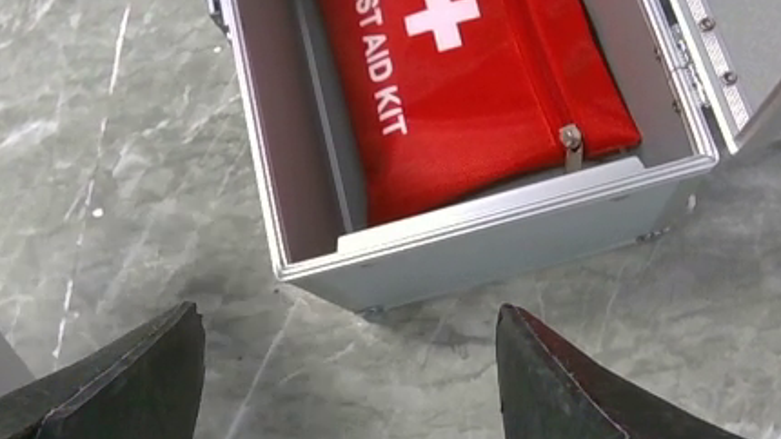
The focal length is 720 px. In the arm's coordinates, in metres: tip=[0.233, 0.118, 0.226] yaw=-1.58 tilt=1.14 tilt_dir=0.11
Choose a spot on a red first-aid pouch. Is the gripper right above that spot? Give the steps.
Red first-aid pouch: pixel (465, 53)
Where the gripper would land: (484, 376)
Error right in the image ≈ 0.003 m
Error up in the image ≈ 0.152 m
Image right, in the arm's axes = (cos(yaw), sin(yaw)) = (cos(-1.58), sin(-1.58)) = (-0.009, -1.000)
Image up, in the arm's axes = (-sin(yaw), cos(yaw)) = (1.000, -0.009)
Move = error right × image right + error up × image up = 0.003 × (-0.009, -1.000) + 0.152 × (1.000, -0.009) = (0.152, -0.004) m
New position = tip + move = (0.233, 0.118) + (0.152, -0.004) = (0.385, 0.114) m
Length of the move = √(0.152² + (-0.004)²) = 0.152 m
Lined up (within 0.02 m)? 0.152 ≥ 0.02, so no
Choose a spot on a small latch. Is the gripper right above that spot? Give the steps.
Small latch: pixel (571, 136)
Where the gripper would land: (484, 376)
Error right in the image ≈ 0.049 m
Error up in the image ≈ 0.102 m
Image right, in the arm's axes = (cos(yaw), sin(yaw)) = (cos(-1.58), sin(-1.58)) = (-0.009, -1.000)
Image up, in the arm's axes = (-sin(yaw), cos(yaw)) = (1.000, -0.009)
Move = error right × image right + error up × image up = 0.049 × (-0.009, -1.000) + 0.102 × (1.000, -0.009) = (0.102, -0.050) m
New position = tip + move = (0.233, 0.118) + (0.102, -0.050) = (0.335, 0.068) m
Length of the move = √(0.102² + (-0.050)²) = 0.114 m
Lined up (within 0.02 m)? 0.114 ≥ 0.02, so no
